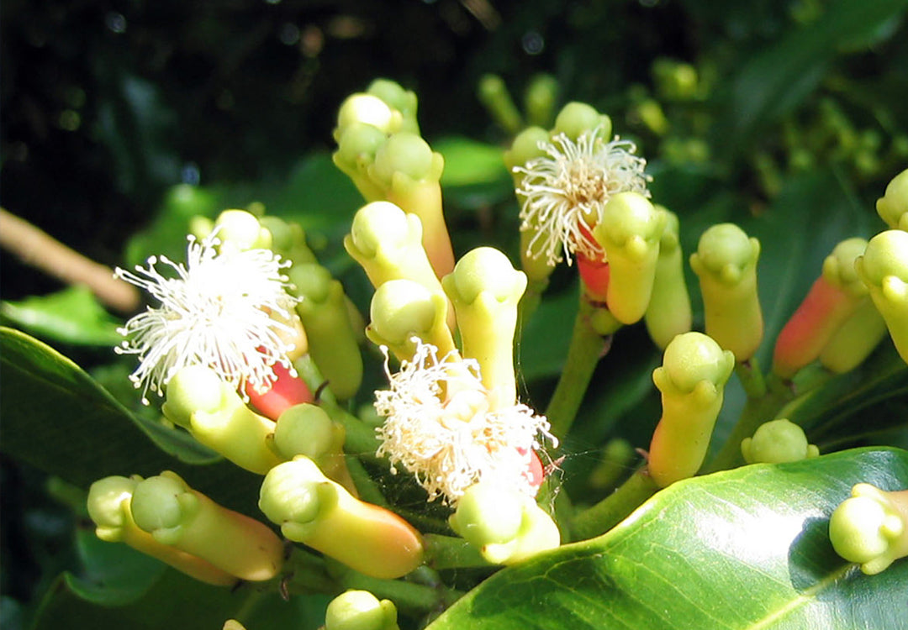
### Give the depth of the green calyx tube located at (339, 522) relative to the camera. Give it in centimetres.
13.7 cm

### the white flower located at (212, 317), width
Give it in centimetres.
1.7 cm

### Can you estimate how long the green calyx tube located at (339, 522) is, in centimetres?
1.6 cm

